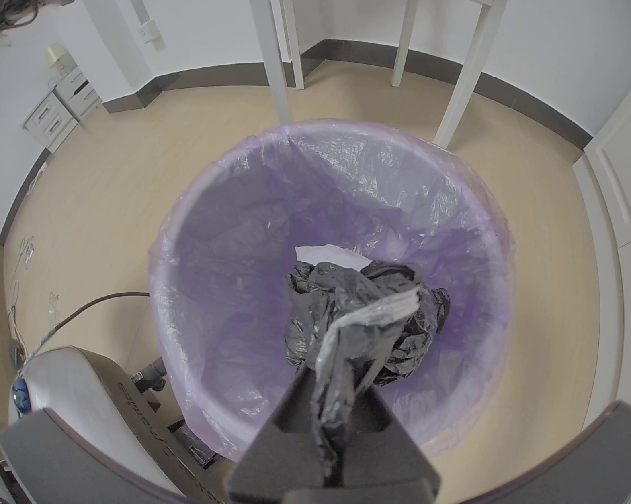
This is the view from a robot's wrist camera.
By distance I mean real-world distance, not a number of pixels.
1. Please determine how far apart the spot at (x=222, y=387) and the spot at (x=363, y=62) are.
Approximately 1.021 m.
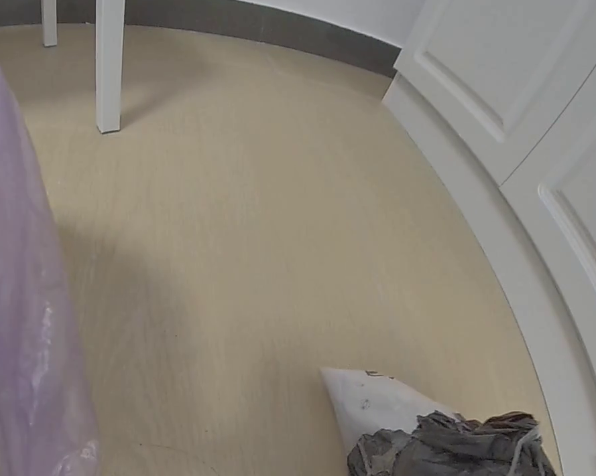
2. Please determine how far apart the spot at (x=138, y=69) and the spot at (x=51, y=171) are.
Approximately 0.330 m.
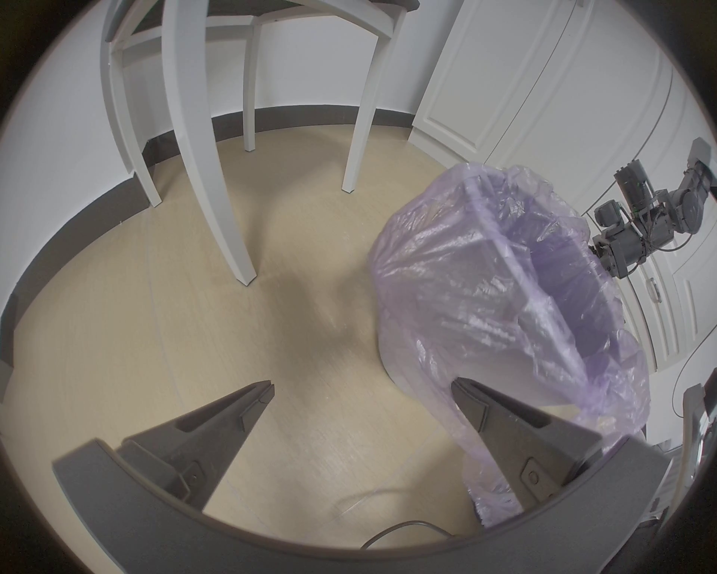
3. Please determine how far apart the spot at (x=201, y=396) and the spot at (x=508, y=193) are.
Approximately 0.436 m.
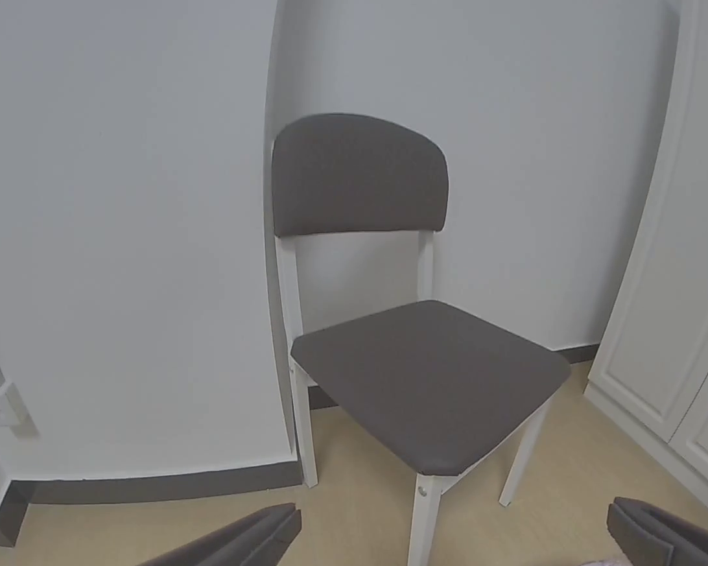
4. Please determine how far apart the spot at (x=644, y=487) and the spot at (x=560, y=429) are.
Approximately 0.335 m.
